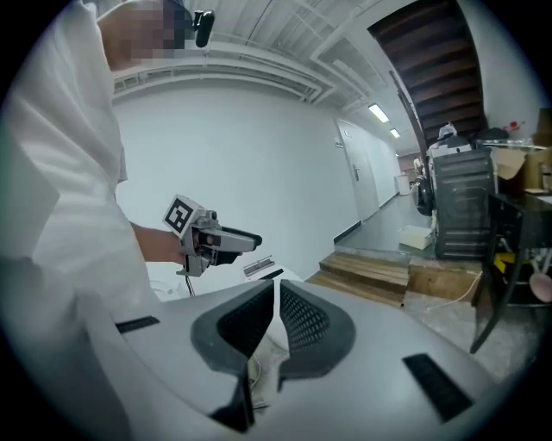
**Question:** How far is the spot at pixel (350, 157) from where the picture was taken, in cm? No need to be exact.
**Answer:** Somewhere near 219 cm.

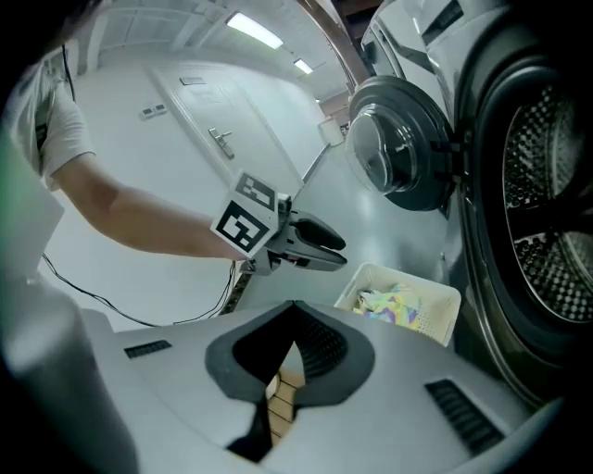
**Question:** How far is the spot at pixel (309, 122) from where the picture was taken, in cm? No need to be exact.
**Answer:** Somewhere near 295 cm.

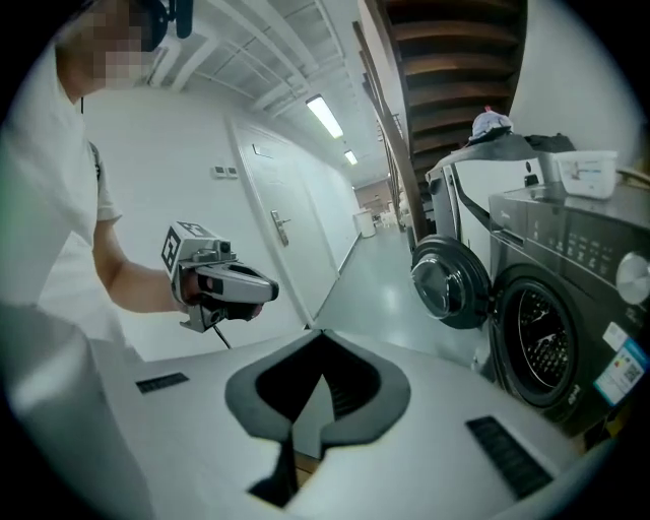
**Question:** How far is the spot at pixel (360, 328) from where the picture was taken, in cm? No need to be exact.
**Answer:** Somewhere near 123 cm.

